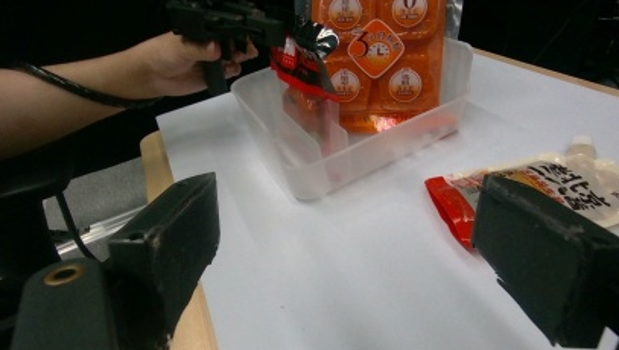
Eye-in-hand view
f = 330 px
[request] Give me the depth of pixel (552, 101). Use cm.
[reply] approximately 39.8 cm
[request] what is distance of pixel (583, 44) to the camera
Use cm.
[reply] approximately 131.6 cm
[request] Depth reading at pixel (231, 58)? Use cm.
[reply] approximately 37.3 cm
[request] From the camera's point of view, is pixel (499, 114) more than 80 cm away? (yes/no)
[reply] no
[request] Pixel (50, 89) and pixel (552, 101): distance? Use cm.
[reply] approximately 58.9 cm
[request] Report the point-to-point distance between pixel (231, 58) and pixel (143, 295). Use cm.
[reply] approximately 35.0 cm
